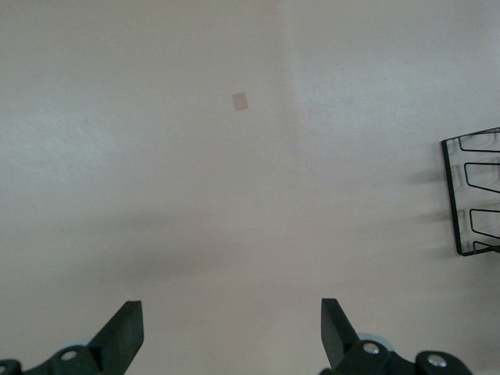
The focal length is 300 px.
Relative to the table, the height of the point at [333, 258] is 0.00 m.
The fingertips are 0.41 m off the table.
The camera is 0.56 m above the table.
